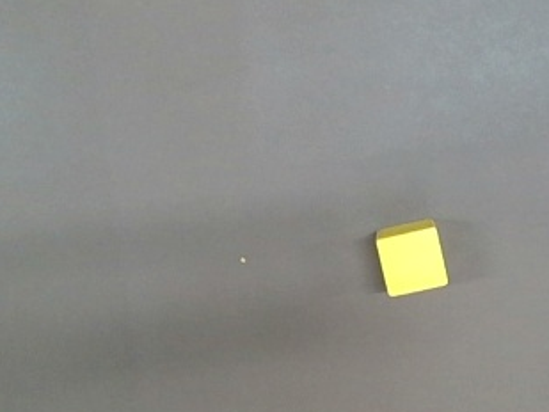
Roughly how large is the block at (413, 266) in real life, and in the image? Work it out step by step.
Real size ≈ 5.7 cm
Edge pixels: (404, 223), (419, 291)
Apparent size = √((419 − 404)² + (291 − 223)²) = 70 px
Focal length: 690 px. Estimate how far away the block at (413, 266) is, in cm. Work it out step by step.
Depth = focal length × real size ÷ apparent size = 690 × 5.7 ÷ 70 = 56.2 cm
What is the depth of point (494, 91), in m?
0.579
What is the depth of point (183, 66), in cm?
58.5
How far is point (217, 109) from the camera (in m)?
0.589
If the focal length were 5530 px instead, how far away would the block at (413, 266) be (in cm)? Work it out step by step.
Depth = focal length × real size ÷ apparent size = 5530 × 5.7 ÷ 70 = 450.3 cm
